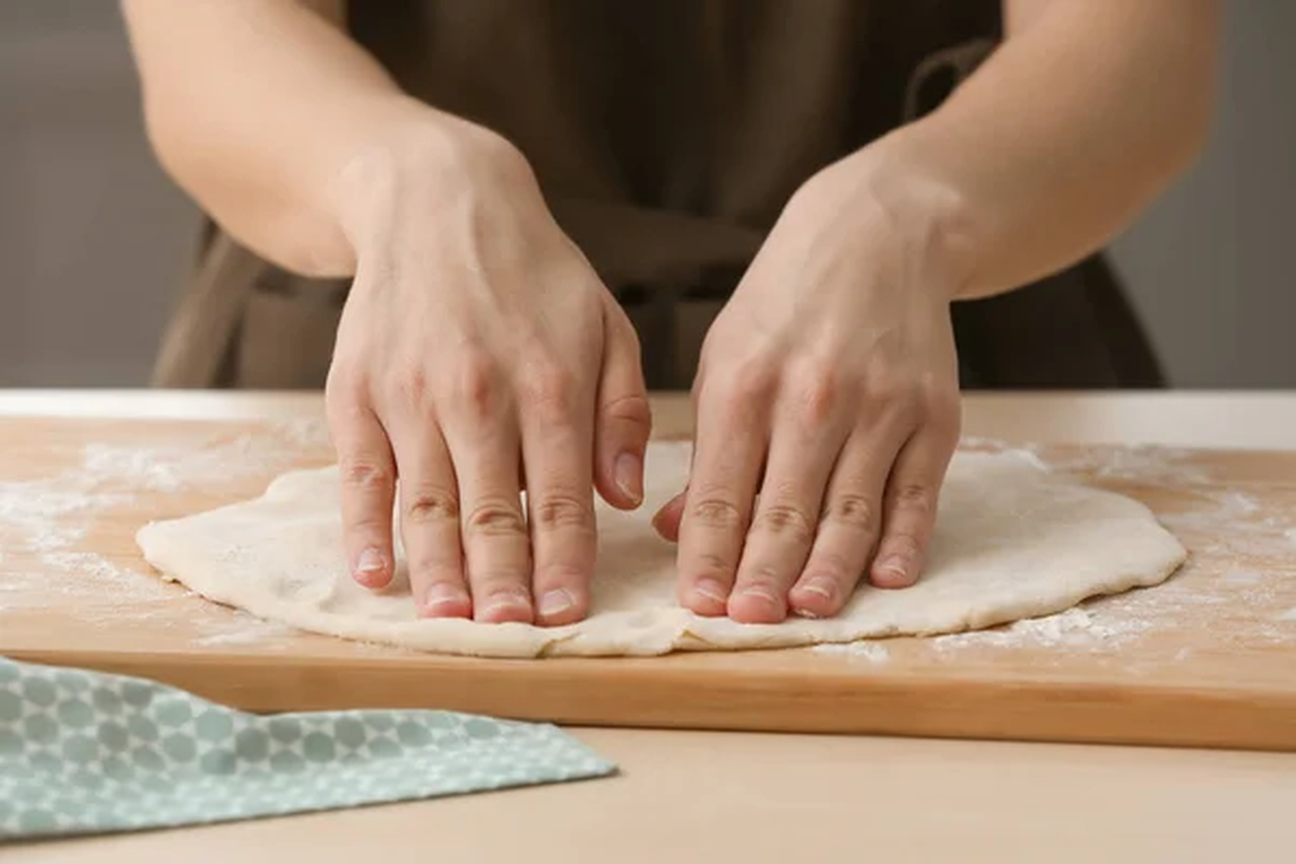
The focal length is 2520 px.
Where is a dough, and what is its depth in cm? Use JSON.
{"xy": [960, 590], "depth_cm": 83.3}
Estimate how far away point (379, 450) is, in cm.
85.5
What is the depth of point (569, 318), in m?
0.863
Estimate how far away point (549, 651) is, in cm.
78.0
